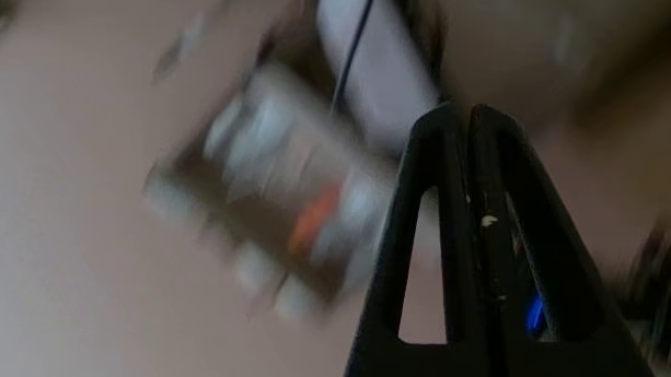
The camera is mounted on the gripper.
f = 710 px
distance camera to the point at [149, 205] (meters): 1.55
the point at [184, 47] depth value (meters): 1.46
distance camera to the point at [4, 289] (meters): 1.63
the point at [76, 278] observed depth (meters): 1.61
the point at [197, 8] z-depth (meters): 1.44
point-to-point distance the point at [26, 35]–the point at [184, 47] (meters): 0.32
